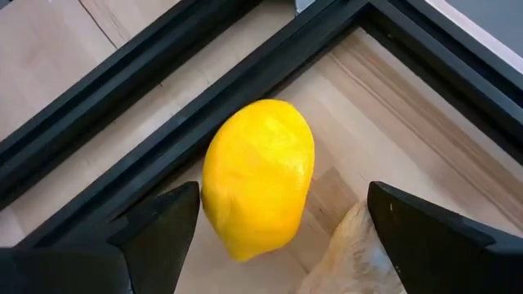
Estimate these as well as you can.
length (the yellow lemon): 7 centimeters.
the yellow lemon width: 4 centimeters.
closer: the black frame rail at 80,113 or the yellow lemon: The yellow lemon.
